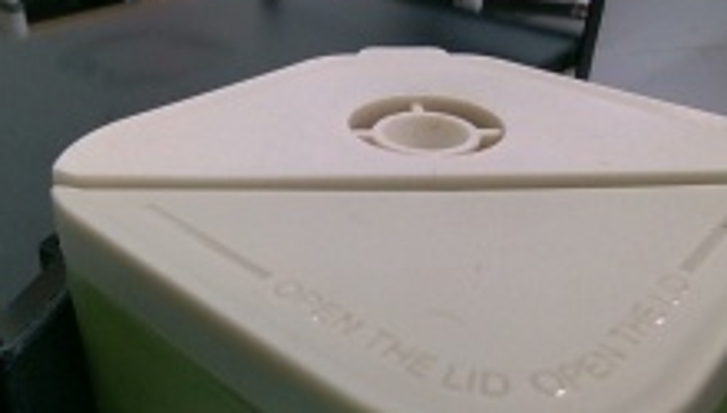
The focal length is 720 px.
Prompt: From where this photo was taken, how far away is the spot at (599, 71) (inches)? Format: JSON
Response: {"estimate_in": 104}

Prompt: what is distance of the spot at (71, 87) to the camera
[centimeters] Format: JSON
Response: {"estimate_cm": 29}

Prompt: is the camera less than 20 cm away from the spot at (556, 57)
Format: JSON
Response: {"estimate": false}

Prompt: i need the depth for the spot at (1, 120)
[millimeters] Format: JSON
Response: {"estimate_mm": 265}

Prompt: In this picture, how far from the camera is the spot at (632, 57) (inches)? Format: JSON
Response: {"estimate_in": 108}

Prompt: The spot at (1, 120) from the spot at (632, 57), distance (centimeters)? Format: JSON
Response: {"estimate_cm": 279}

